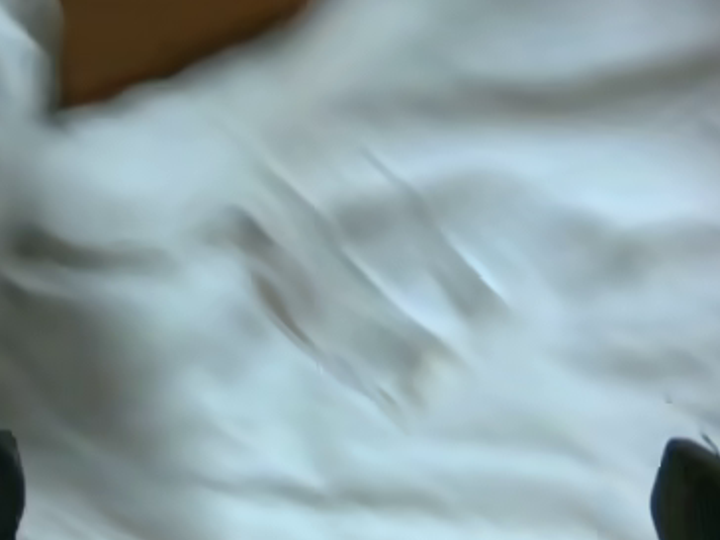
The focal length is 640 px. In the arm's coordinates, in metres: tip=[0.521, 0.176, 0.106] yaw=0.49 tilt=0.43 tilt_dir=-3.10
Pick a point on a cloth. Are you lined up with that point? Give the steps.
Cloth: at (523, 226)
Where the gripper would land: (478, 286)
Error right in the picture ≈ 0.013 m
Error up in the picture ≈ 0.019 m
Picture right, in the arm's axes = (cos(yaw), sin(yaw)) = (cos(0.49), sin(0.49)) = (0.882, 0.471)
Picture up, in the arm's axes = (-sin(yaw), cos(yaw)) = (-0.471, 0.882)
Move = error right * picture right + error up * picture up = 0.013 * (0.882, 0.471) + 0.019 * (-0.471, 0.882) = (0.003, 0.023) m
Goal = tip + move = (0.521, 0.176) + (0.003, 0.023) = (0.524, 0.199) m
Length of the move = sqrt(0.003^2 + 0.023^2) = 0.023 m
Lined up (within 0.02 m)? 0.023 >= 0.02, so no
